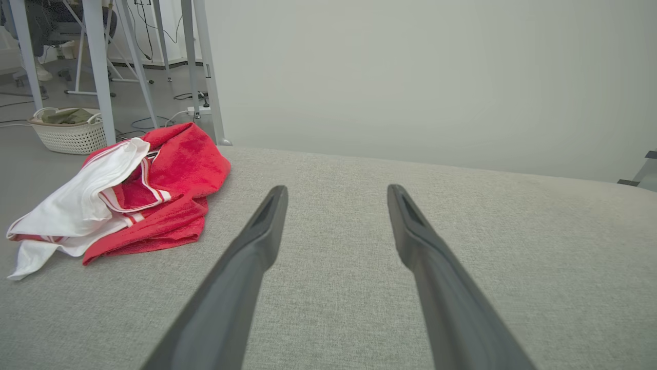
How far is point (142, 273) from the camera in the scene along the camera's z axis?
229mm

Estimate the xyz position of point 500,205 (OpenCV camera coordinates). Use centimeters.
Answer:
(24.7, 4.1, 35.0)

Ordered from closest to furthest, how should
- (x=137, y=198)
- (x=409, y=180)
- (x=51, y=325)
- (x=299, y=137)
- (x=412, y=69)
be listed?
(x=51, y=325)
(x=137, y=198)
(x=409, y=180)
(x=412, y=69)
(x=299, y=137)

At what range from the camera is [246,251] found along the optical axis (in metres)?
0.073

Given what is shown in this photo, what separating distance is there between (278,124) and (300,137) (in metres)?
0.070

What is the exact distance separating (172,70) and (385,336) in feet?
9.883

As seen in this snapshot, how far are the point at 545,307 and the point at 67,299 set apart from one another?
1.406 ft

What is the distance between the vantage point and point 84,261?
0.226m

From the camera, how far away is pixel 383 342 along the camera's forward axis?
194mm

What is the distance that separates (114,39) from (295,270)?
9.908 ft

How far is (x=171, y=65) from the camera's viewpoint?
8.082 feet

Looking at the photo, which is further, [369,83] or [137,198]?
[369,83]

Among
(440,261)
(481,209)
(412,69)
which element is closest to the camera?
(440,261)

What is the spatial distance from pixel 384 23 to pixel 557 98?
438 millimetres

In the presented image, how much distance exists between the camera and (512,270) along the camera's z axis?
0.255 m

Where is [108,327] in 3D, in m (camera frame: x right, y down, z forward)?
(-0.174, 0.119, 0.190)

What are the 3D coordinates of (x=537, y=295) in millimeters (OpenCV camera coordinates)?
(203, 114, 232)

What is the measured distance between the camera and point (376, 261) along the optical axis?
0.836 ft

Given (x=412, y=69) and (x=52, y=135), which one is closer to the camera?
(x=412, y=69)

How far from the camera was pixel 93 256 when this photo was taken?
0.228 meters

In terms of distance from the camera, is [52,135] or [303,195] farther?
[52,135]

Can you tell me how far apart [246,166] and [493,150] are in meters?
0.621

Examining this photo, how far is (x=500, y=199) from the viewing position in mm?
365
